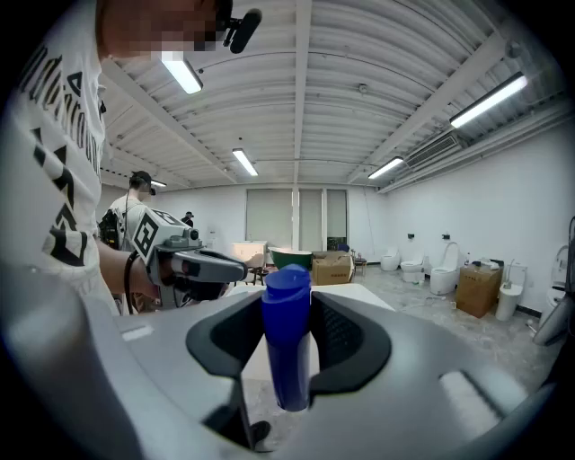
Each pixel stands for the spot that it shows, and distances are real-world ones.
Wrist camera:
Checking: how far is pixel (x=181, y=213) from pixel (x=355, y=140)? 6.08 meters.
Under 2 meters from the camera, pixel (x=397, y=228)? No.
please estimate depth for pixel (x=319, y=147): 2.62 meters.
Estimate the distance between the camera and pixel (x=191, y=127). 1.69 meters.
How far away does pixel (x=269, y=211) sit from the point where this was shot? 4.60 meters.
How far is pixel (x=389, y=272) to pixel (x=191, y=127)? 5.73 meters.
